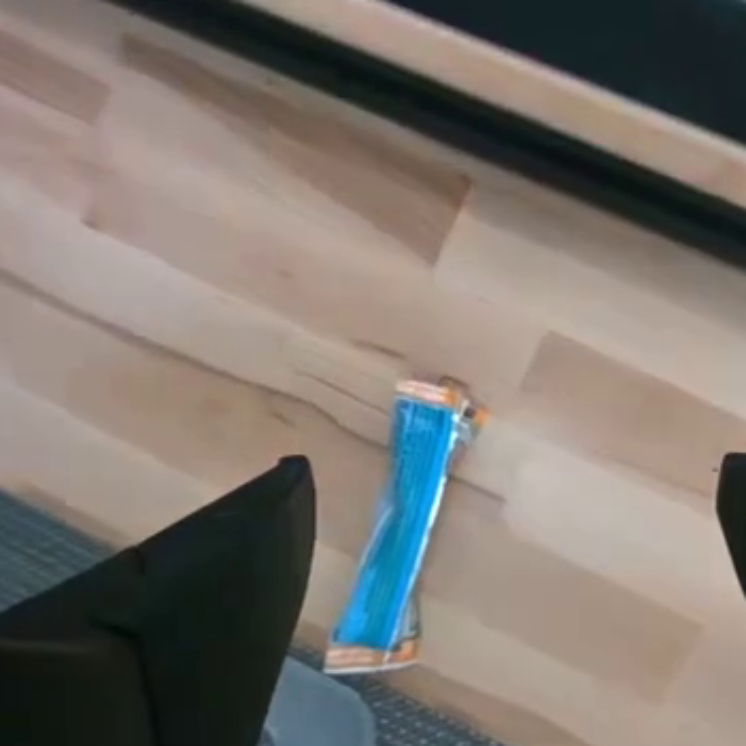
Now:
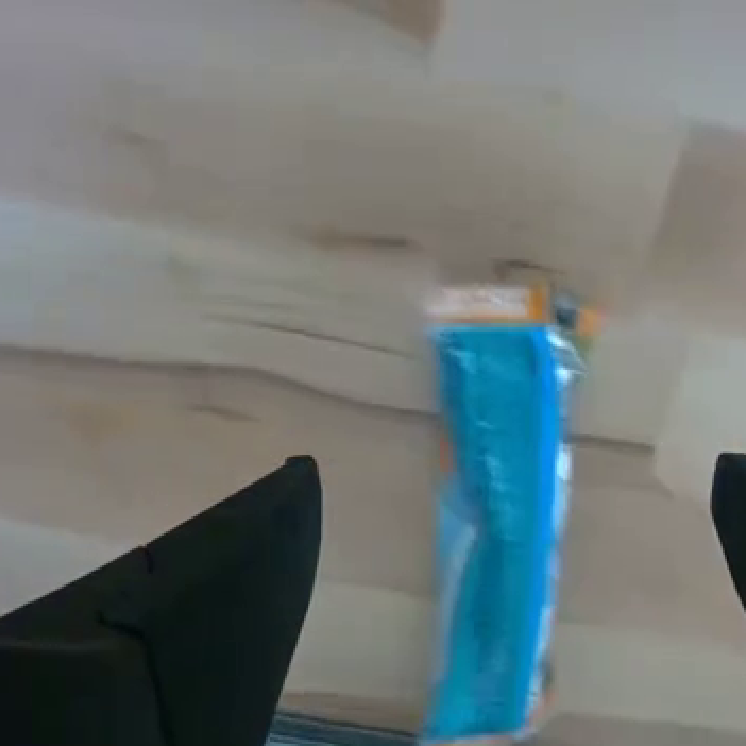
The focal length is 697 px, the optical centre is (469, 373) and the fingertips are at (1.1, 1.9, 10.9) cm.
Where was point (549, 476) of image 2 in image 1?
[433, 487]
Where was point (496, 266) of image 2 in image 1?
[441, 377]
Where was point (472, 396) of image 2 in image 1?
[406, 433]
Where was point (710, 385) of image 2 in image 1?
[539, 471]
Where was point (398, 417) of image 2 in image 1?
[370, 445]
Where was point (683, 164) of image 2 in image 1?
[540, 348]
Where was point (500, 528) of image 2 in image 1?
[402, 504]
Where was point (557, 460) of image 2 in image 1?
[440, 479]
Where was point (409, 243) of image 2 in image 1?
[402, 356]
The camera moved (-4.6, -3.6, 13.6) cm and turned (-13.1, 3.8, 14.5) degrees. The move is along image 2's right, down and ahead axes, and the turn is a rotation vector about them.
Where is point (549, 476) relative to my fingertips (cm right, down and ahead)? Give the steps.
Same point in image 1: (433, 487)
Lens distortion: small
Without the rotation = (433, 487) rotated by (13.1, -3.8, -14.5) degrees = (397, 340)
Parallax in x = 397 - 549 = -152 px
Pixels from centre = 397 - 469 = -72 px
Depth = (focal length · move right - pixels from centre · move ahead) / parallax = (697 · (-4.6) - (-72) · 13.6) / (-152) = (-3206.2 - (-979.2)) / (-152) = -2227 / (-152) = 14.7 cm
Right of the camera = (x - centre x) · depth / focal length = (549 - 469) · 14.7 / 697 = 1.7 cm
Down from the camera = (y - centre y) · depth / focal length = (476 - 373) · 14.7 / 697 = 2.2 cm
From the fingertips = (right, down, depth) - fingertips = (1.7, 2.2, 14.7) - (1.1, 1.9, 10.9) = (0.6, 0.3, 3.8) cm
If I closed now, would that point be between the fingertips? no
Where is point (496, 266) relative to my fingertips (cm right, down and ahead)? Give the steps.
Same point in image 1: (441, 377)
Lens distortion: small
Without the rotation = (441, 377) rotated by (13.1, -3.8, -14.5) degrees = (375, 229)
Parallax in x = 375 - 496 = -121 px
Pixels from centre = 375 - 469 = -94 px
Depth = (focal length · move right - pixels from centre · move ahead) / parallax = (697 · (-4.6) - (-94) · 13.6) / (-121) = (-3206.2 - (-1278.4)) / (-121) = -1927.8 / (-121) = 15.9 cm
Right of the camera = (x - centre x) · depth / focal length = (496 - 469) · 15.9 / 697 = 0.6 cm
Down from the camera = (y - centre y) · depth / focal length = (266 - 373) · 15.9 / 697 = -2.4 cm
From the fingertips = (right, down, depth) - fingertips = (0.6, -2.4, 15.9) - (1.1, 1.9, 10.9) = (-0.5, -4.3, 5.0) cm
If I closed now, would that point be between the fingertips? no
